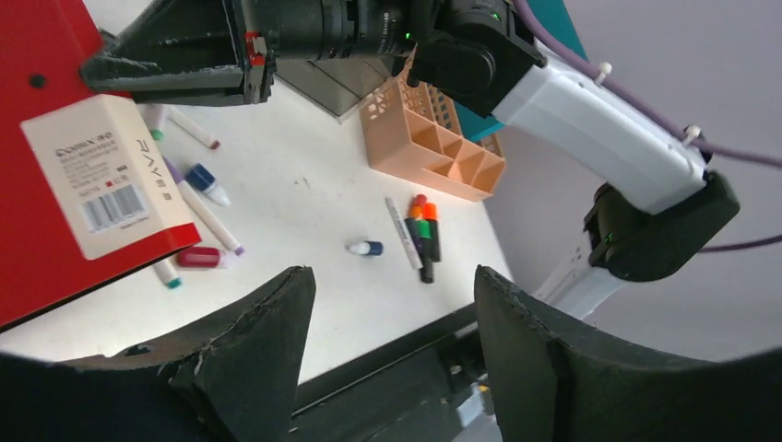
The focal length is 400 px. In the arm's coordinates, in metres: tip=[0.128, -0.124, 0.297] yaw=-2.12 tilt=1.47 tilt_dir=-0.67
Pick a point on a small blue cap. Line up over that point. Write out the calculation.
Small blue cap: pixel (199, 177)
Going straight down, the gripper lands at: (118, 369)
Error right in the picture ≈ 0.008 m
Error up in the picture ≈ 0.184 m
Picture right, in the arm's axes = (cos(yaw), sin(yaw)) = (cos(-2.12), sin(-2.12)) = (-0.522, -0.853)
Picture up, in the arm's axes = (-sin(yaw), cos(yaw)) = (0.853, -0.522)
Move = error right × picture right + error up × picture up = 0.008 × (-0.522, -0.853) + 0.184 × (0.853, -0.522) = (0.153, -0.103) m
New position = tip + move = (0.128, -0.124) + (0.153, -0.103) = (0.281, -0.227) m
Distance to move = √(0.153² + (-0.103)²) = 0.184 m
Lined up already (within 0.02 m)? 0.184 ≥ 0.02, so no
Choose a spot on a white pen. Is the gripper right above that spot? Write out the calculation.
White pen: pixel (177, 117)
Going straight down, the gripper lands at: (118, 369)
Error right in the picture ≈ -0.028 m, after correcting for the viewing angle (in raw pixels, the point is right of the landing spot)
Error up in the picture ≈ 0.248 m
Picture right, in the arm's axes = (cos(yaw), sin(yaw)) = (cos(-2.12), sin(-2.12)) = (-0.522, -0.853)
Picture up, in the arm's axes = (-sin(yaw), cos(yaw)) = (0.853, -0.522)
Move = error right × picture right + error up × picture up = -0.028 × (-0.522, -0.853) + 0.248 × (0.853, -0.522) = (0.226, -0.106) m
New position = tip + move = (0.128, -0.124) + (0.226, -0.106) = (0.354, -0.230) m
Distance to move = √(0.226² + (-0.106)²) = 0.250 m
Lined up (within 0.02 m)? 0.250 ≥ 0.02, so no
